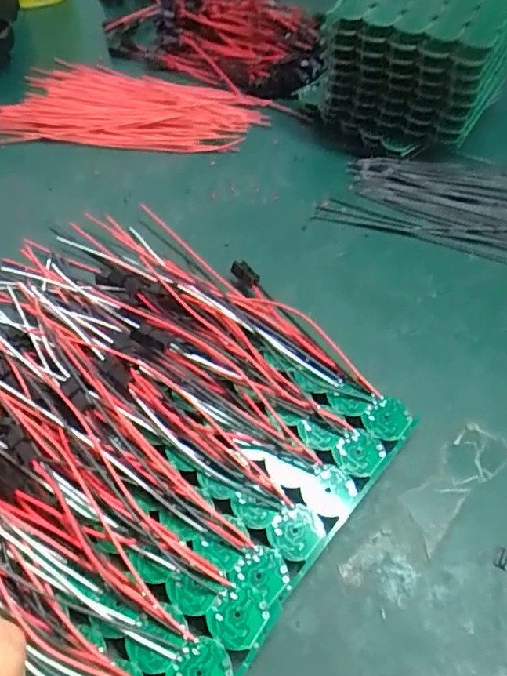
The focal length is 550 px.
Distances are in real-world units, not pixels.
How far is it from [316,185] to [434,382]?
0.151m

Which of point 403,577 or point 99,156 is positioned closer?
point 403,577

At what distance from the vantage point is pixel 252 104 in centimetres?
40.0

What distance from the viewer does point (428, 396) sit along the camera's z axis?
0.256m

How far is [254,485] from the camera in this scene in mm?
216

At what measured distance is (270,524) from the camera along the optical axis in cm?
20.9

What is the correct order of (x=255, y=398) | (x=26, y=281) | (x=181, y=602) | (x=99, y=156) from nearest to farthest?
(x=181, y=602) → (x=255, y=398) → (x=26, y=281) → (x=99, y=156)

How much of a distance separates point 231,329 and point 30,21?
439 millimetres

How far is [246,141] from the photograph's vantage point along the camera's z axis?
37.4cm

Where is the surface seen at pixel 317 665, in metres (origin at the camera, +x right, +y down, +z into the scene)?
(0.022, 0.113, 0.186)

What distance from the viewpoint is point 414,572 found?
20.5 cm

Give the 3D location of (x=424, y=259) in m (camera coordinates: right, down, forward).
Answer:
(0.094, -0.043, 0.309)

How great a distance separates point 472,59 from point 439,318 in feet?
0.468

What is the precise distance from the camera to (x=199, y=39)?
0.445 meters

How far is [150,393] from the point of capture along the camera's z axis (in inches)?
9.11

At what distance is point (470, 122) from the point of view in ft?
1.090

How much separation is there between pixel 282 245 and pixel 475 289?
105 mm

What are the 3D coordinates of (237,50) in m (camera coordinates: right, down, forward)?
(-0.012, -0.219, 0.425)

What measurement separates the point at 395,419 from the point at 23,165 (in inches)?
11.56

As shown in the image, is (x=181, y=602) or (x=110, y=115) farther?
(x=110, y=115)

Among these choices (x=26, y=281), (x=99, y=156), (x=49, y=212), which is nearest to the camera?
(x=26, y=281)

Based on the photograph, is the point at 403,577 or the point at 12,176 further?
the point at 12,176

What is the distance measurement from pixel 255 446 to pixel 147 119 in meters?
0.266
